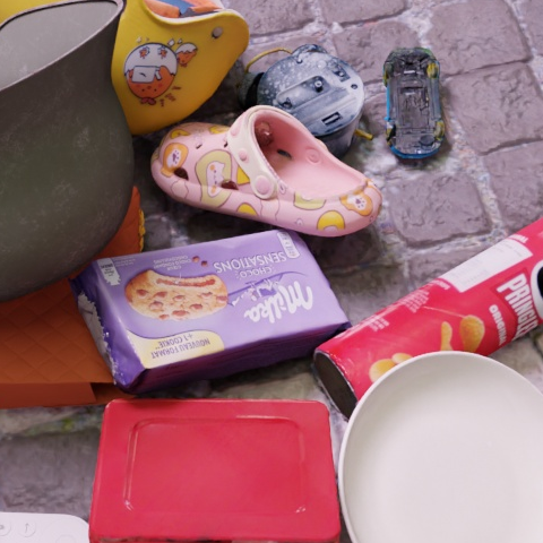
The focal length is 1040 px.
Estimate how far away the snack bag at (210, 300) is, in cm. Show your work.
Edges: (90, 332), (330, 284)
Real size across the line of sight ~ 17.6 cm
Apparent size = sqrt((330 - 90)**2 + (332 - 284)**2) = 245 px
Depth = focal length * real size / apparent size = 1040 * 17.6 / 245 = 74.7 cm
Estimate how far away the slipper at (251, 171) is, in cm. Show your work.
Edges: (155, 148), (382, 203)
Real size across the line of sight ~ 18.0 cm
Apparent size = sqrt((382 - 155)**2 + (203 - 148)**2) = 234 px
Depth = focal length * real size / apparent size = 1040 * 18.0 / 234 = 80.0 cm
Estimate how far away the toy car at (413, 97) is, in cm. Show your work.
Edges: (413, 47), (418, 160)
Real size across the line of sight ~ 9.5 cm
Apparent size = sqrt((418 - 413)**2 + (160 - 47)**2) = 113 px
Depth = focal length * real size / apparent size = 1040 * 9.5 / 113 = 87.4 cm
